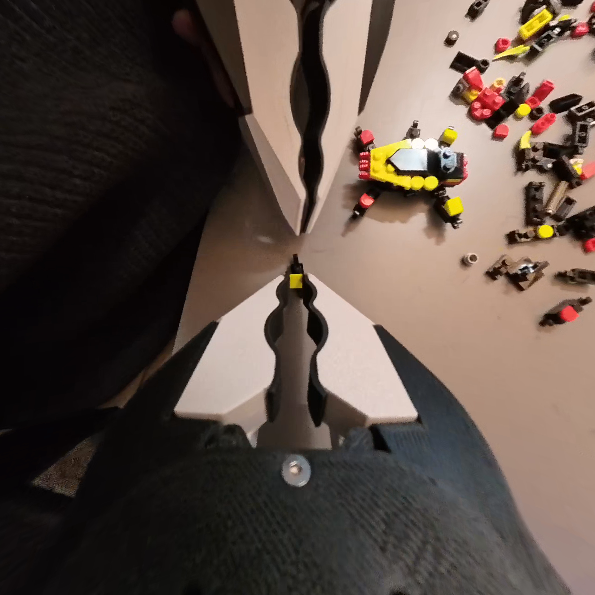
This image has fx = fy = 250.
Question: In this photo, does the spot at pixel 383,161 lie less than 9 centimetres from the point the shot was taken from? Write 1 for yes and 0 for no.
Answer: 0

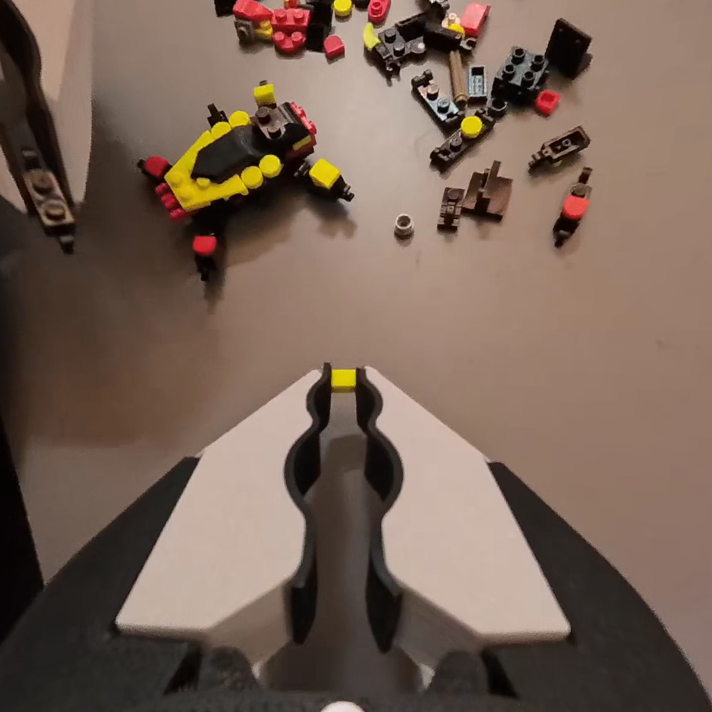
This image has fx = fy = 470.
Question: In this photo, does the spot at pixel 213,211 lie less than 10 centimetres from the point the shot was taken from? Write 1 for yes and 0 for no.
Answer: 0

